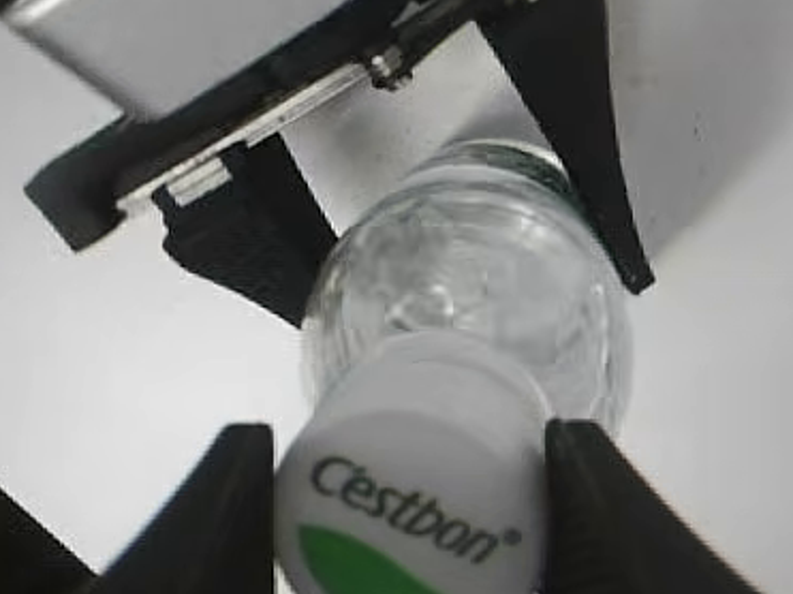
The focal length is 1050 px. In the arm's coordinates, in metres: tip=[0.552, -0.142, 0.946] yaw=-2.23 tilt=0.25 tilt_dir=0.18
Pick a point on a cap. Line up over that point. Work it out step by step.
Cap: pixel (409, 528)
Going straight down, the gripper lands at: (414, 508)
Error right in the image ~ 0.002 m
Error up in the image ~ 0.005 m
Image right, in the arm's axes = (cos(yaw), sin(yaw)) = (cos(-2.23), sin(-2.23)) = (-0.612, -0.790)
Image up, in the arm's axes = (-sin(yaw), cos(yaw)) = (0.790, -0.612)
Move = error right * image right + error up * image up = 0.002 * (-0.612, -0.790) + 0.005 * (0.790, -0.612) = (0.003, -0.005) m
New position = tip + move = (0.552, -0.142) + (0.003, -0.005) = (0.555, -0.147) m
Length of the move = sqrt(0.003**2 + (-0.005)**2) = 0.006 m
Lined up to begin with (within 0.02 m)? 0.006 < 0.02, so yes
